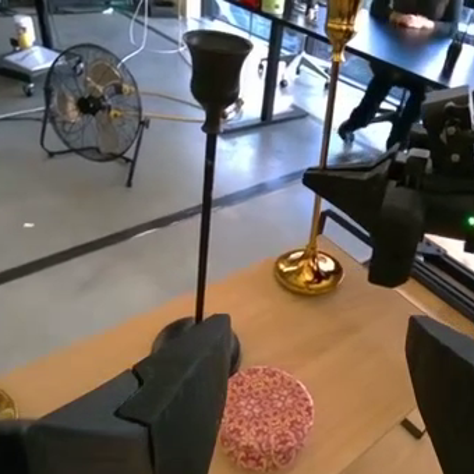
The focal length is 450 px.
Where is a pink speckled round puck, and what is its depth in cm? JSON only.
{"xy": [268, 416], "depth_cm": 27.5}
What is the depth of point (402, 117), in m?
2.80
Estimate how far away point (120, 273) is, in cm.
176.5
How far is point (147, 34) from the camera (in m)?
4.18
